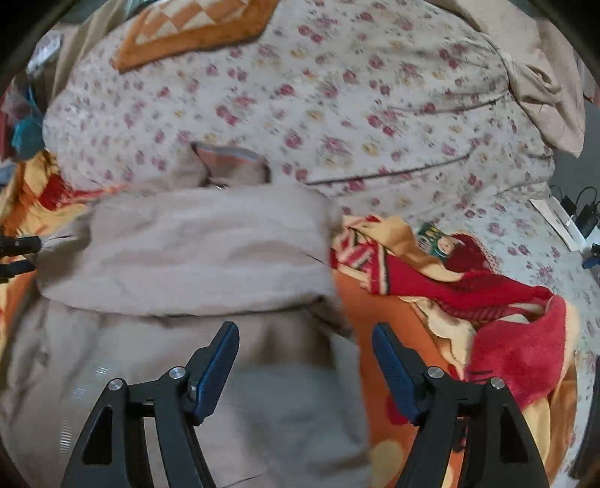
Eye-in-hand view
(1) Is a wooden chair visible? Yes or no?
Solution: No
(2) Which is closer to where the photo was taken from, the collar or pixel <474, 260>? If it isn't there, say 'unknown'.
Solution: Pixel <474, 260>
